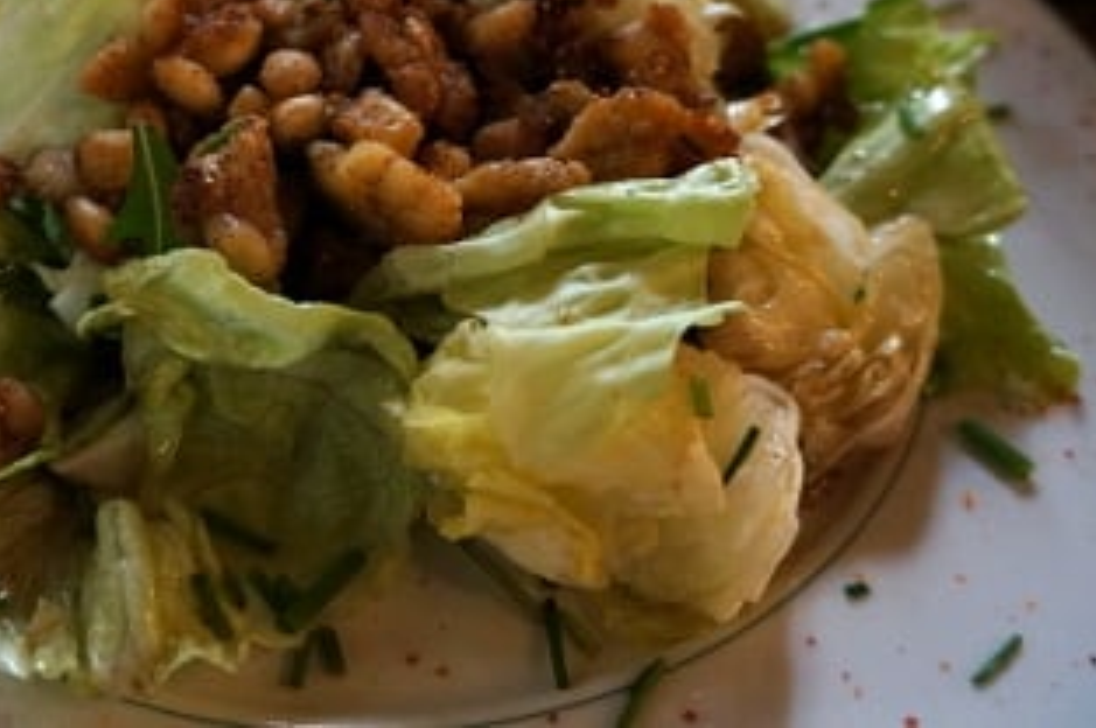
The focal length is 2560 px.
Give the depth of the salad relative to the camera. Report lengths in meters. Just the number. 0.383
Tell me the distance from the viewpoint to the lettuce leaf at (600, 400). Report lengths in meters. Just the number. 0.339
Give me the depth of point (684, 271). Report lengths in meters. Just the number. 0.358
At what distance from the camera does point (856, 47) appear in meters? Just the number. 0.447
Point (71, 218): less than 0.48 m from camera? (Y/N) Y
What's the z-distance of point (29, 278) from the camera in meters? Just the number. 0.393
